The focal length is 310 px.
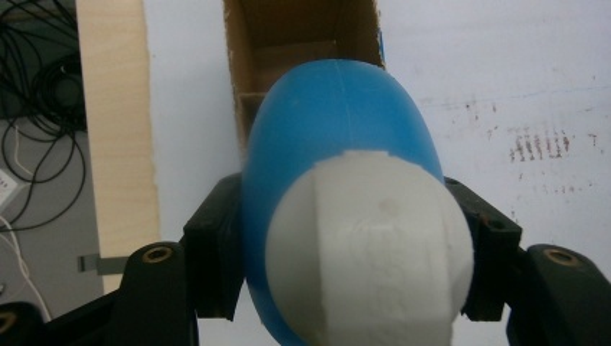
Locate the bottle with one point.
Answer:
[332, 130]

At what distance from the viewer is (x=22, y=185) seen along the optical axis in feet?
3.304

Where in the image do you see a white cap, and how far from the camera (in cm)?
(371, 250), 5.1 cm

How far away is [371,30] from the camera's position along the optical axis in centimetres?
21.6

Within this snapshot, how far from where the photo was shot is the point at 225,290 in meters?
0.074

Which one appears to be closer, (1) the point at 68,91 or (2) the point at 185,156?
(2) the point at 185,156

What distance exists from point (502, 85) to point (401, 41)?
131 mm

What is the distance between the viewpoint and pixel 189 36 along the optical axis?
36.8cm

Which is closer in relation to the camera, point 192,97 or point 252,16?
point 252,16

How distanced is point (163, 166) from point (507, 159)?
0.405 metres

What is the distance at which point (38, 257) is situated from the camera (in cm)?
101.0

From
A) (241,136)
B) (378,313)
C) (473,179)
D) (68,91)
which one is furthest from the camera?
(68,91)

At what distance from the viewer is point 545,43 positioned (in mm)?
368

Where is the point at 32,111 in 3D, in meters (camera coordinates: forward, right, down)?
(0.976, -0.860, -0.194)

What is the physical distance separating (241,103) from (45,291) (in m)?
1.221

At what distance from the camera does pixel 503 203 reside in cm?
36.5

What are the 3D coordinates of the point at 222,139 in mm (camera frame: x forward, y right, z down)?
(364, -97, -40)

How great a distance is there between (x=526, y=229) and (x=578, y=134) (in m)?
0.128

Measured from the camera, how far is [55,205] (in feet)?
3.305
